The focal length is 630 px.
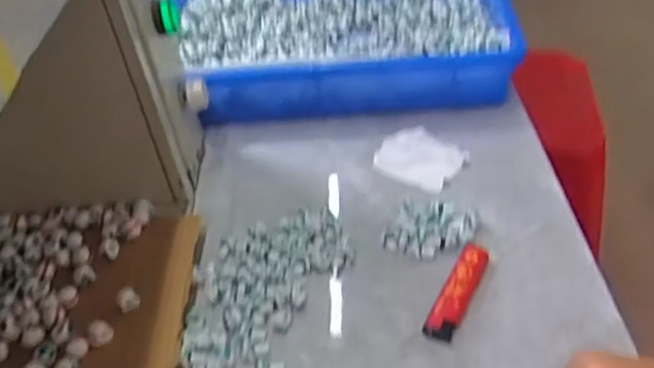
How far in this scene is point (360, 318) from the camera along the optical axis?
41.8 cm

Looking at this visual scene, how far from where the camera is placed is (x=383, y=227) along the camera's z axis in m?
0.471

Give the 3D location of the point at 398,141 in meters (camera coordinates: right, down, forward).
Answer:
(0.062, -0.037, 0.552)

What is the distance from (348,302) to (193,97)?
0.719ft

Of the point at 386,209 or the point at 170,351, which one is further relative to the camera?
the point at 386,209

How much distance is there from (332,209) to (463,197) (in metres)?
0.104

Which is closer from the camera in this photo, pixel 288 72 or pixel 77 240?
pixel 77 240

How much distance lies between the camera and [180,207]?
1.686ft

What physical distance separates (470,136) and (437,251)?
0.488 ft

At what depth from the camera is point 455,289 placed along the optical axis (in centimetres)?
41.2

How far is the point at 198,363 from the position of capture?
0.396 m

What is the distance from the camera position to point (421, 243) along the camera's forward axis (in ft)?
1.482

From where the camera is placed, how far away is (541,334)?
1.288 ft

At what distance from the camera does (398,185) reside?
1.697 feet

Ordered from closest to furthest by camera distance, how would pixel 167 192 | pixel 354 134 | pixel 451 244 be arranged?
1. pixel 451 244
2. pixel 167 192
3. pixel 354 134

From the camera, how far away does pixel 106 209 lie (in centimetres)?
50.2

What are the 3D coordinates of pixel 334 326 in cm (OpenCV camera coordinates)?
(0.5, 9.4, 41.4)

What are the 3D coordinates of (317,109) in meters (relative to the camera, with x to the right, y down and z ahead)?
(-0.009, -0.071, 0.601)

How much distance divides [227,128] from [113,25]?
193mm

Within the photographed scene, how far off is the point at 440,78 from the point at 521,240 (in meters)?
0.176

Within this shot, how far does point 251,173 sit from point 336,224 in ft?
0.355

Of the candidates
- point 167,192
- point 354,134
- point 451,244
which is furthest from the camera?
point 354,134

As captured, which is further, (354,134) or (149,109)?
(354,134)
